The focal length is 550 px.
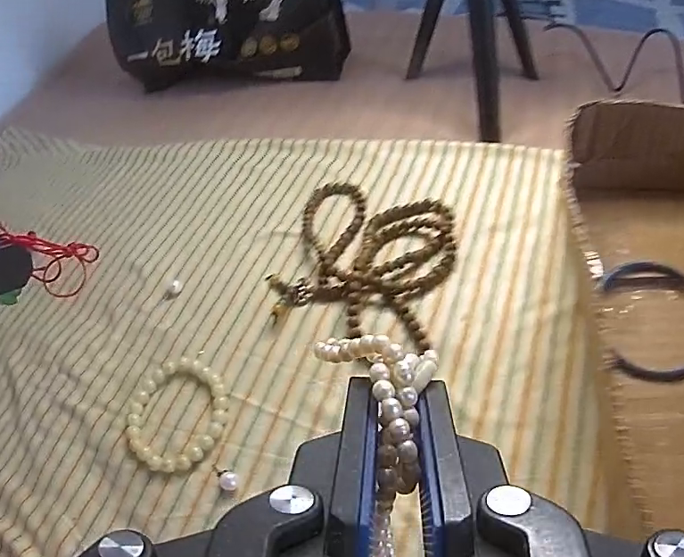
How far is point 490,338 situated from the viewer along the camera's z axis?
0.875 feet

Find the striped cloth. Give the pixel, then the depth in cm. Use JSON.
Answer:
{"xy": [70, 433], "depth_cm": 26.5}

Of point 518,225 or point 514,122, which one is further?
point 514,122

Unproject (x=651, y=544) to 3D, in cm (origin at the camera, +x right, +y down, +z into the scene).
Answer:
(4.5, 4.1, 6.6)

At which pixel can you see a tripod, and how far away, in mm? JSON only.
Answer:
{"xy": [480, 20], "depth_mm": 354}

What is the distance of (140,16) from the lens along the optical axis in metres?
0.464

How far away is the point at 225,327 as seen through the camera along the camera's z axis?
0.976 ft

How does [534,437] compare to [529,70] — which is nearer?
[534,437]

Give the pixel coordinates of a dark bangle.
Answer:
(659, 321)

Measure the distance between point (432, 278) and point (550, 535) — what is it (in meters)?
0.228

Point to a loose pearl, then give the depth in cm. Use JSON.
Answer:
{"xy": [173, 290], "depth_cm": 32.1}

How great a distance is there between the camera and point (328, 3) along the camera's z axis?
1.414 ft

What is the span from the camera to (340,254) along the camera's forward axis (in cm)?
32.3

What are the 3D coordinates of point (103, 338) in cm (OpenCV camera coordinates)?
(-14.2, 3.7, 30.6)

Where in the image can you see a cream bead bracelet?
(177, 415)

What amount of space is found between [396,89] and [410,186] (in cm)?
14.6

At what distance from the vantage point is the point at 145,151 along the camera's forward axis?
0.431m

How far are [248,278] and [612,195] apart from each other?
9.05 inches

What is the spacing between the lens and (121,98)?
0.527 metres

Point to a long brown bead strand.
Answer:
[383,254]

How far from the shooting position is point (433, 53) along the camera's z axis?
0.497 metres

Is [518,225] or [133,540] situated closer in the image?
[133,540]

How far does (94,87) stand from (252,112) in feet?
0.803
